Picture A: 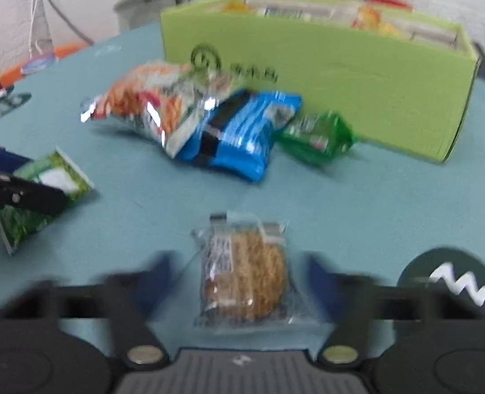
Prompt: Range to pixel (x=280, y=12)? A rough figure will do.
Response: About 374 mm.

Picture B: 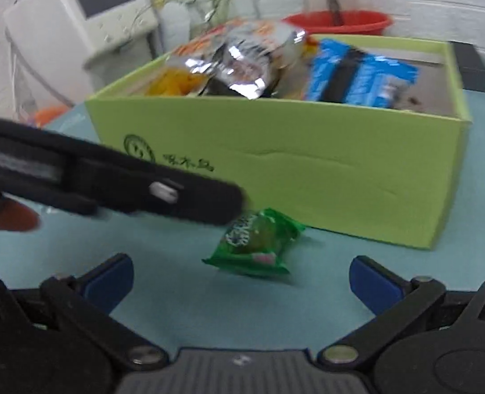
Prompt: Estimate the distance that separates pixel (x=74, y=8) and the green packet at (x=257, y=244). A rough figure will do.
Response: About 695 mm.

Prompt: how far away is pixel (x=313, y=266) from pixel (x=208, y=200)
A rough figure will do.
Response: About 104 mm.

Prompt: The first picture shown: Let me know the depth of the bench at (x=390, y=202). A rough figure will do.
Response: About 208 mm.

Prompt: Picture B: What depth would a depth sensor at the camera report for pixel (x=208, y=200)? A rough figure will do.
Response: About 121 mm.

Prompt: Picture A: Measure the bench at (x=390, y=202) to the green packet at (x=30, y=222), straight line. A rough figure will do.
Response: About 239 mm.

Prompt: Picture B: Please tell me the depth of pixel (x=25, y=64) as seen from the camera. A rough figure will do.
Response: About 793 mm.

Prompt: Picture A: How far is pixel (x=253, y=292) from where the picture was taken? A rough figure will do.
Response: About 124 mm.

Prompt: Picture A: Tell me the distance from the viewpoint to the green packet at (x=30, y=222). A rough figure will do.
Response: About 186 mm.

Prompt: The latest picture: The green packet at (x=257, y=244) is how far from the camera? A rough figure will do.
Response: About 181 mm.

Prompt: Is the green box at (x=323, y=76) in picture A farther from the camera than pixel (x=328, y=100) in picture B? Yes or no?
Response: Yes.

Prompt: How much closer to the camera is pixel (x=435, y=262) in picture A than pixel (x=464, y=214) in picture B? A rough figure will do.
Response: 31 mm.

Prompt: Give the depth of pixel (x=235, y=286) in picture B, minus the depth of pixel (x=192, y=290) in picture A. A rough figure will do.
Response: 29 mm.

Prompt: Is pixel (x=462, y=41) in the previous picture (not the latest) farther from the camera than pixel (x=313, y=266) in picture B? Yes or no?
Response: Yes.

